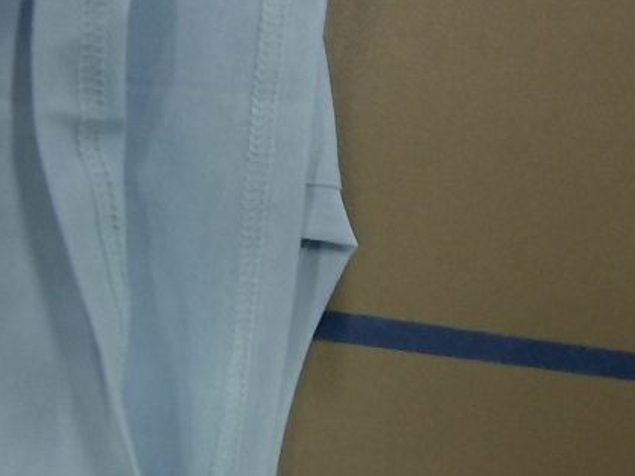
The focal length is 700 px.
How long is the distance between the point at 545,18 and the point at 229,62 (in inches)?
4.39

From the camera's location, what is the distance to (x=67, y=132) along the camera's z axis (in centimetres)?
19.6

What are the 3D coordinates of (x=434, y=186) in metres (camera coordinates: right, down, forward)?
(0.038, -0.017, 0.231)

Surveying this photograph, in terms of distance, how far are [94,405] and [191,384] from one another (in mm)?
28

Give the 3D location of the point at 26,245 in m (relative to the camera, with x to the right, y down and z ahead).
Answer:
(-0.081, 0.002, 0.192)

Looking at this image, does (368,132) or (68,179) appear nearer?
(68,179)

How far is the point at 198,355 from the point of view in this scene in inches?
8.08

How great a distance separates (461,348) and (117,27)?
0.482 ft

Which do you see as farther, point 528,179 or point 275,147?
point 528,179

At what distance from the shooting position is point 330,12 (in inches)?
8.74

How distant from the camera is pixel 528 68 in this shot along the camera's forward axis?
0.793ft

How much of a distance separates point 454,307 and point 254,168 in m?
0.081

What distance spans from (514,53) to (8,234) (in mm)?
171

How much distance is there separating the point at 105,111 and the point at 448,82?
11.0cm

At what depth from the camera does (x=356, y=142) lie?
0.223m

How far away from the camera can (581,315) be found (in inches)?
9.67

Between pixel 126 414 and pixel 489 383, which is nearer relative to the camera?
pixel 126 414

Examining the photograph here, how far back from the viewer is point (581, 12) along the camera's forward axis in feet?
0.814

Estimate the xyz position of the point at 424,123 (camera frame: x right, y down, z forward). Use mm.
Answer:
(35, -37, 230)

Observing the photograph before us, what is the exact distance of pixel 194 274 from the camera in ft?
0.673

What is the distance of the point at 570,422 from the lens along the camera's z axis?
0.244m
